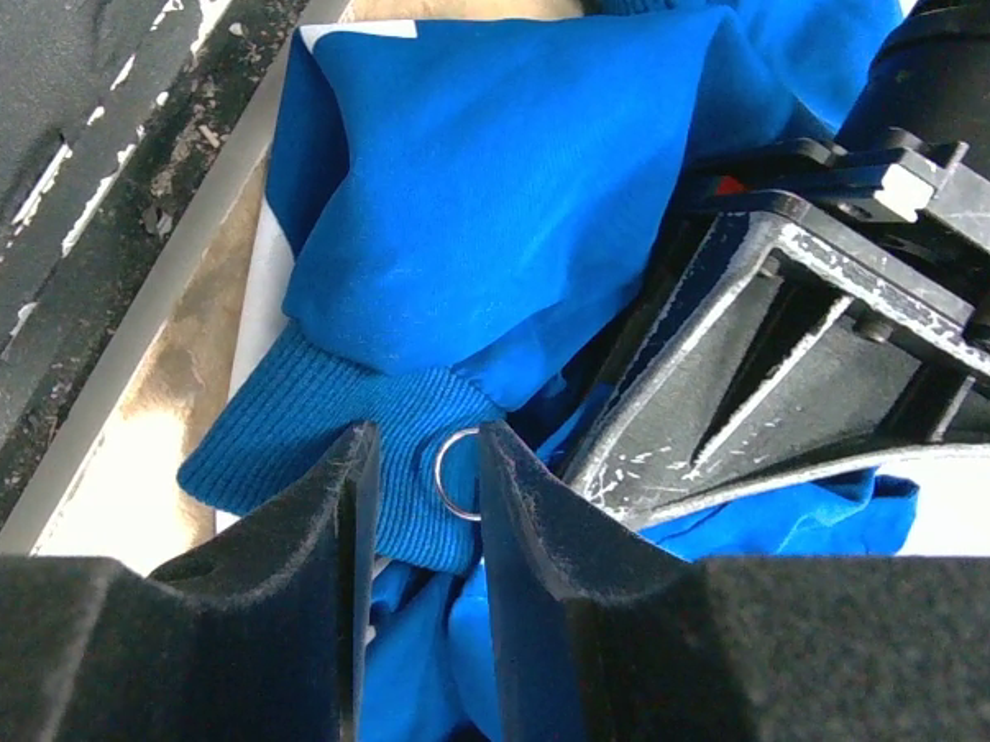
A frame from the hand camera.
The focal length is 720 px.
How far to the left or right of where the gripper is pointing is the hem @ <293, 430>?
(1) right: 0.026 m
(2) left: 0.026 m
2
